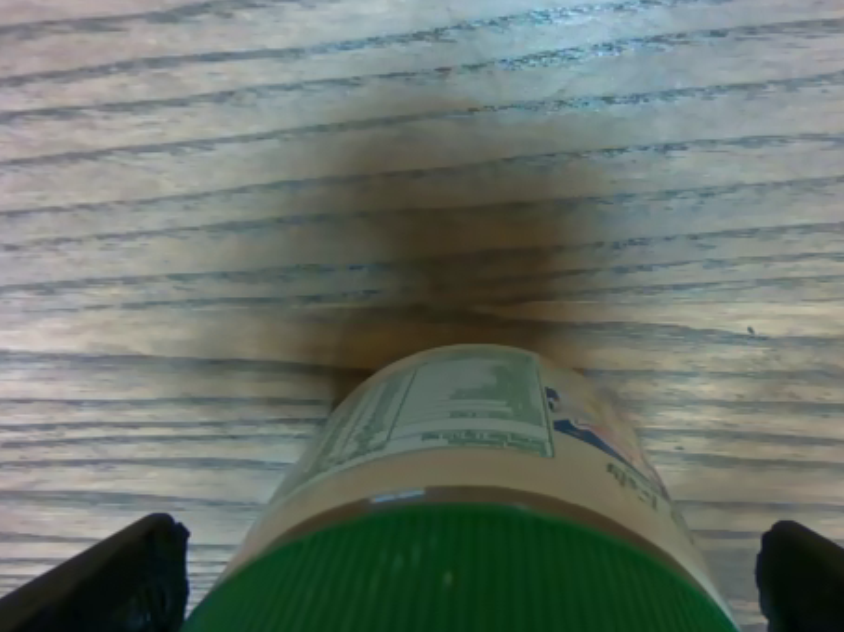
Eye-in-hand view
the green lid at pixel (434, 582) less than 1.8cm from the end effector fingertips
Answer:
nope
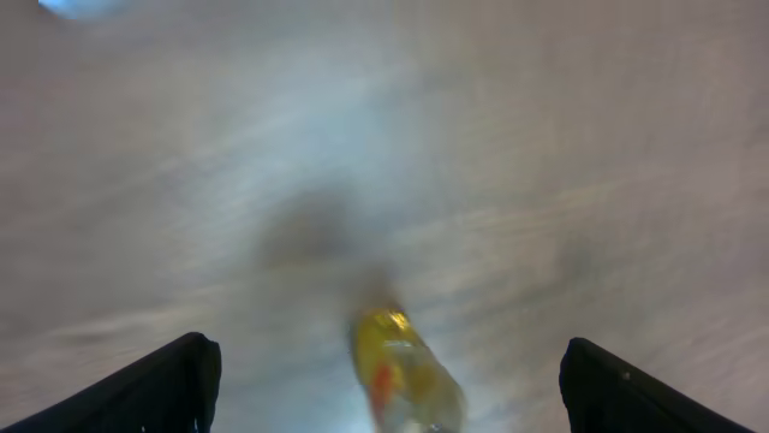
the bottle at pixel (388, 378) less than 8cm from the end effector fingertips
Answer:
nope
